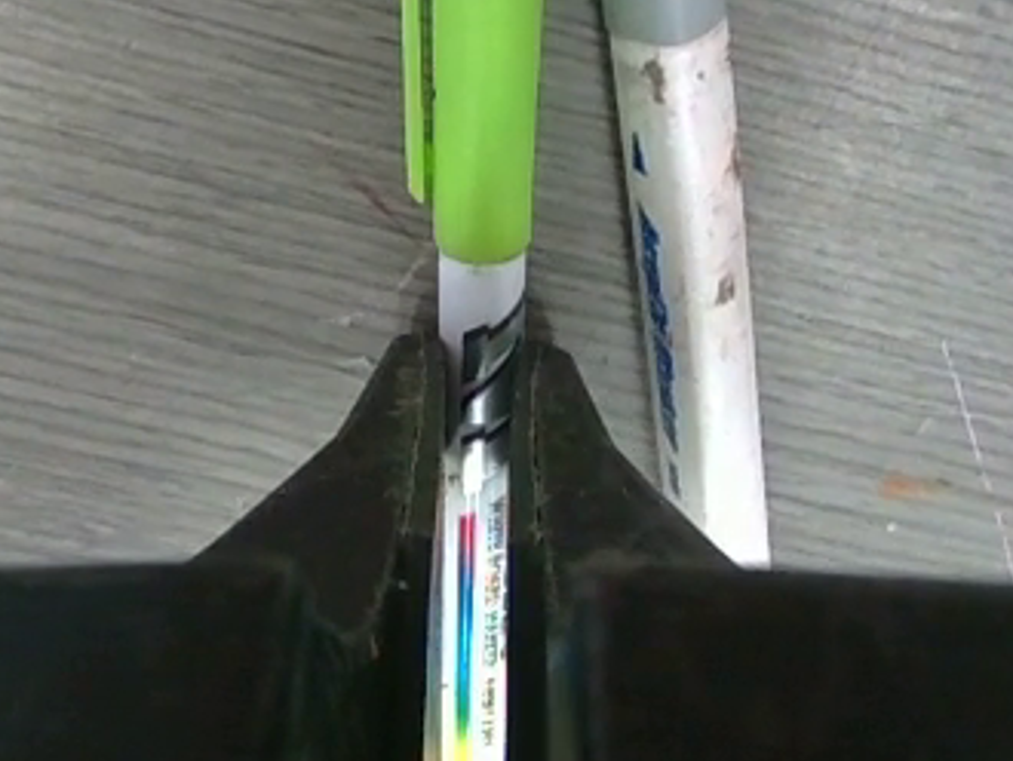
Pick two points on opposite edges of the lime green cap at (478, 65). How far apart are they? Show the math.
Physical size ≈ 1.4 cm
Opposite edges: (403, 65), (538, 65)
Apparent size = 538 − 403 = 135 px
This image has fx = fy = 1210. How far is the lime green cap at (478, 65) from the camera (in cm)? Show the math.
Depth = focal length × physical size ÷ apparent size = 1210 × 1.4 ÷ 135 = 12.5 cm
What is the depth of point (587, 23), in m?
0.133
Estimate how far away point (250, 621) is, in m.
0.036
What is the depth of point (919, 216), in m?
0.144
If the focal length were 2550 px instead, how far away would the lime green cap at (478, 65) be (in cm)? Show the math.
Depth = focal length × physical size ÷ apparent size = 2550 × 1.4 ÷ 135 = 26.4 cm
